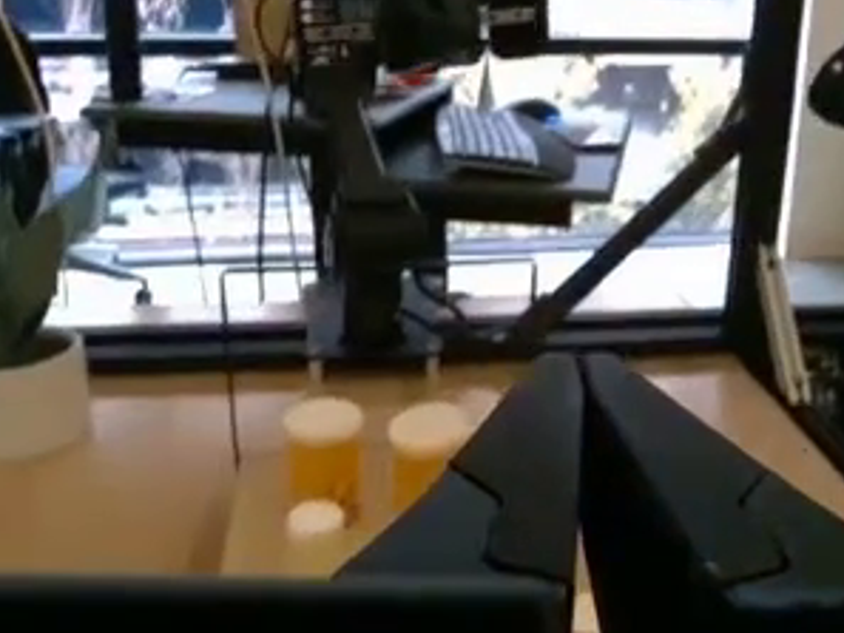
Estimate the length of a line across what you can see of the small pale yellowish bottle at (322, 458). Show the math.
Actual size ≈ 4.1 cm
Endpoints: (287, 457), (358, 460)
Apparent size = √((358 - 287)² + (460 - 457)²) = 71 px
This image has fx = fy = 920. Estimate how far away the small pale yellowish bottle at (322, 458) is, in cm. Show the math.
Distance = focal length × actual size / apparent size = 920 × 4.1 / 71 = 53.1 cm
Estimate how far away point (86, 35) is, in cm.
305.5
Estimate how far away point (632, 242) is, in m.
0.851
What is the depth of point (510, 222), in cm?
123.2
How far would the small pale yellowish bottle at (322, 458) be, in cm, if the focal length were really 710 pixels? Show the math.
Distance = focal length × actual size / apparent size = 710 × 4.1 / 71 = 41.0 cm
